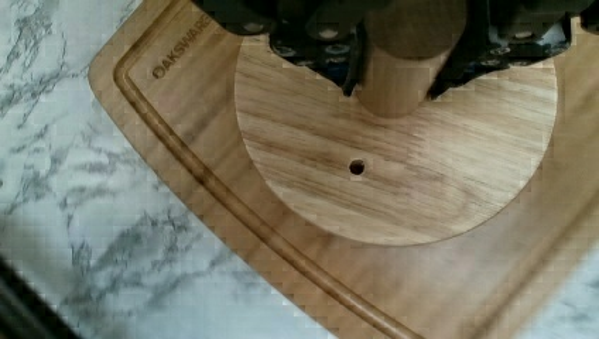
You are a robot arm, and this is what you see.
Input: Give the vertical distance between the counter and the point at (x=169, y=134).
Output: It's 1.8 cm up.
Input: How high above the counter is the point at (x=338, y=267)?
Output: It's 1.5 cm up.
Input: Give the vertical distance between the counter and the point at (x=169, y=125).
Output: It's 1.8 cm up.
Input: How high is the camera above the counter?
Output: It's 26.5 cm up.
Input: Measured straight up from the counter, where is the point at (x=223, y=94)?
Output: It's 1.8 cm up.
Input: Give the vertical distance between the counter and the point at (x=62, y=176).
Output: It's 0.0 cm up.
